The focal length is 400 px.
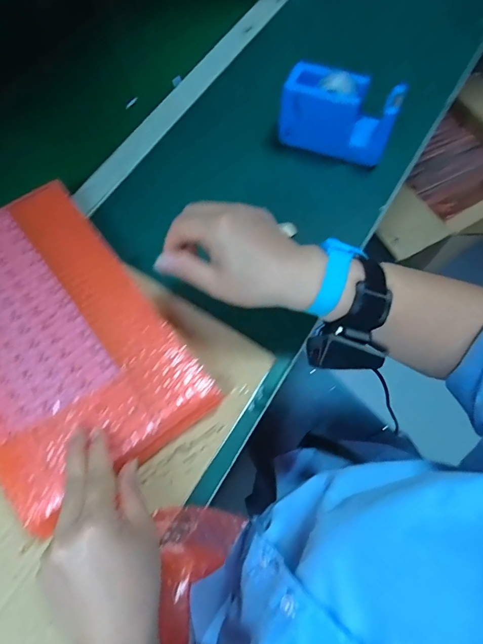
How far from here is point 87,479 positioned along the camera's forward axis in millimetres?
316

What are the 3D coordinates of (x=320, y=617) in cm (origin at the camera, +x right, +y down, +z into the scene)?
(4.5, 16.6, 22.3)

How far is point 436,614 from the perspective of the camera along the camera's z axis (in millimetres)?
187

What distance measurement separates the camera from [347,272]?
13.15 inches

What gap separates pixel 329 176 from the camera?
503mm

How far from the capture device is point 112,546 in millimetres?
278

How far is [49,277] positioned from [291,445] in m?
0.421

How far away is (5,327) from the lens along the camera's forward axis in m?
0.389

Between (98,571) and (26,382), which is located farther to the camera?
(26,382)

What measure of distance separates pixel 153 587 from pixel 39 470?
0.449ft

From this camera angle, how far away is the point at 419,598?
19.6 centimetres

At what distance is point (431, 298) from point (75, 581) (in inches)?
14.19

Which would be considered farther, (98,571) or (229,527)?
(229,527)

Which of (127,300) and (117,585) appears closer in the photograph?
(117,585)

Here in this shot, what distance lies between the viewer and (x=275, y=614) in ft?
0.810

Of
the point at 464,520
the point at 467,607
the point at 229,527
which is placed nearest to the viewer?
the point at 467,607

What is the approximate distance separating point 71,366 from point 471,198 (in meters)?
1.376

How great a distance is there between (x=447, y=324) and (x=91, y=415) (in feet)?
1.093

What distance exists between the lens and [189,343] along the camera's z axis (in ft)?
1.317

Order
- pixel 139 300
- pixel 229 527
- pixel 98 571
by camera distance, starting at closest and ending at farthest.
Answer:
pixel 98 571 → pixel 229 527 → pixel 139 300

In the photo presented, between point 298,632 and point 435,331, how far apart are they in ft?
0.881

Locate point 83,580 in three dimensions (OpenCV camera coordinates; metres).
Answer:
(-0.107, 0.176, 0.270)

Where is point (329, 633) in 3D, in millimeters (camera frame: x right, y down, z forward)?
(48, 168, 214)
